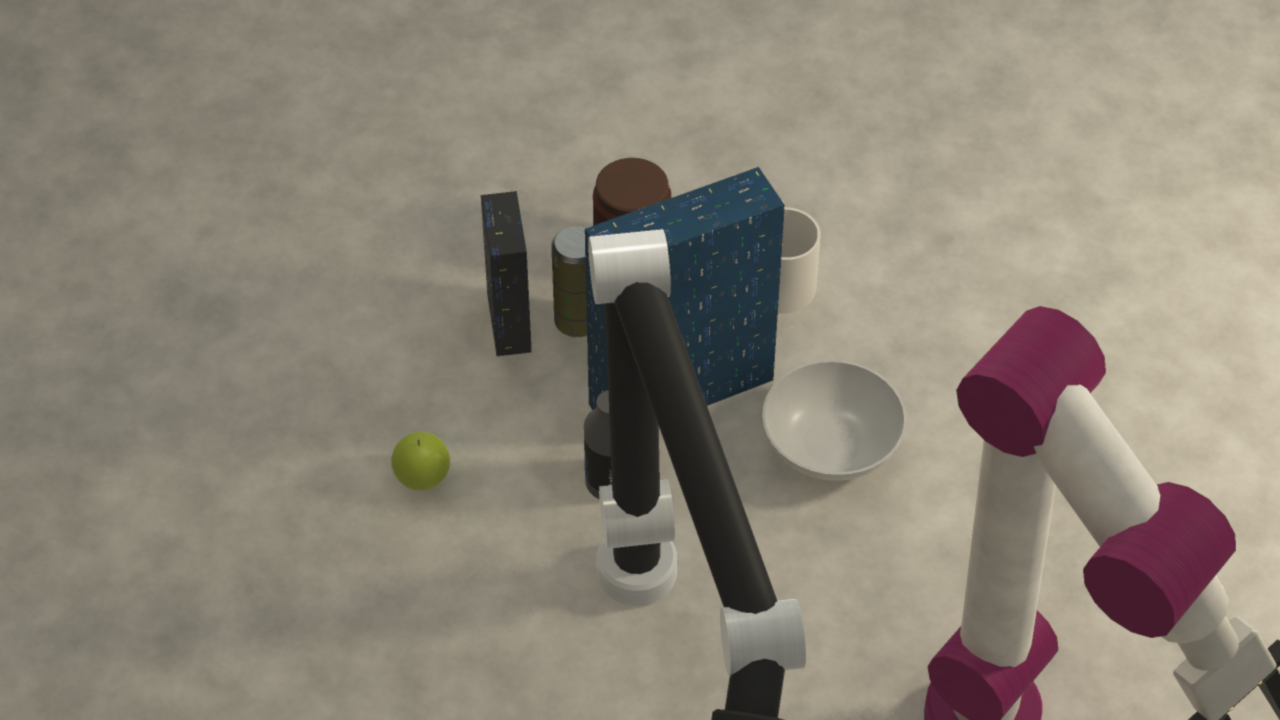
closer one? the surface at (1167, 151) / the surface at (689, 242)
surface at (689, 242)
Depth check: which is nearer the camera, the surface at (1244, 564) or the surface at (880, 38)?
surface at (1244, 564)
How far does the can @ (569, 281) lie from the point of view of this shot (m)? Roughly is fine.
2.9
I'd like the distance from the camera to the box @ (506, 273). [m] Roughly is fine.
2.9
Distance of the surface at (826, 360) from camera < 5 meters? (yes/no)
yes
